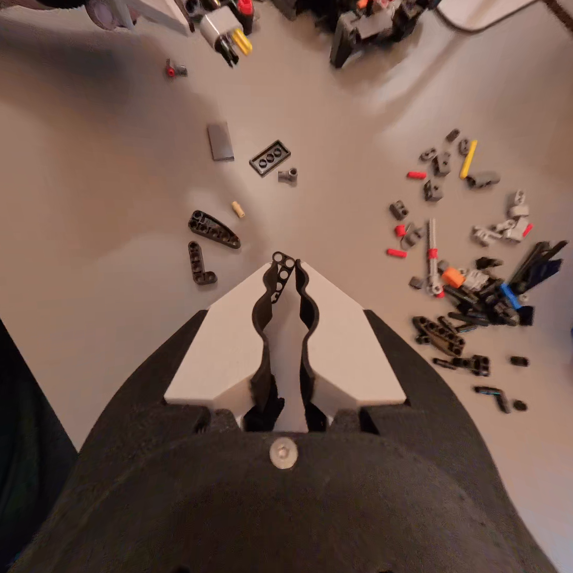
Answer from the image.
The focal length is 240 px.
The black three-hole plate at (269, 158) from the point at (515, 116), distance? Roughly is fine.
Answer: approx. 24 centimeters
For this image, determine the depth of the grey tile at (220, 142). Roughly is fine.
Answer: approx. 19 centimeters
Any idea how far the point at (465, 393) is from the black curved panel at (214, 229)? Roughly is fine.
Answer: approx. 22 centimeters
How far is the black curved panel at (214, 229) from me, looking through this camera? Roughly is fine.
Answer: approx. 18 centimeters
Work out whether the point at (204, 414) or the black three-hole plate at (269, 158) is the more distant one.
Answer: the black three-hole plate at (269, 158)
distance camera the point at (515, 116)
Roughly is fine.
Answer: approx. 23 centimeters
